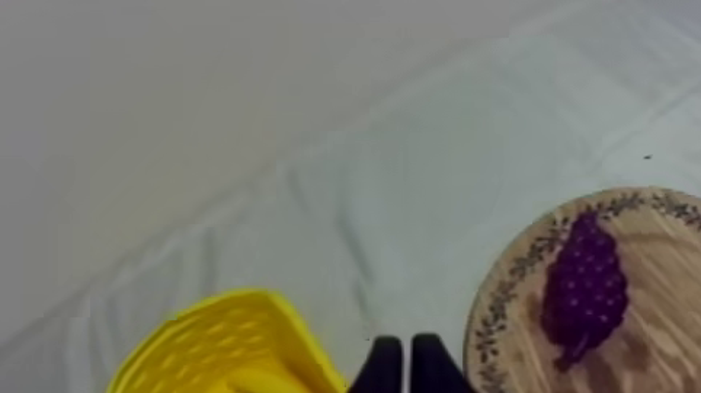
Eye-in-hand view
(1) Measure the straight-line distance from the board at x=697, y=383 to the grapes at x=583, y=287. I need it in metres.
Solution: Roughly 0.139 m in a straight line.
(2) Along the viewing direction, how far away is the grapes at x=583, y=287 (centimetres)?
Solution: Around 44.4 cm.
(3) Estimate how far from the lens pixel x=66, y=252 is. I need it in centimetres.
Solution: About 60.5 cm.
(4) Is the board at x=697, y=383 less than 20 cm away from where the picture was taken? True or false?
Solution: false
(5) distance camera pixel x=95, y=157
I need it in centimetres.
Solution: 55.4 cm or so.
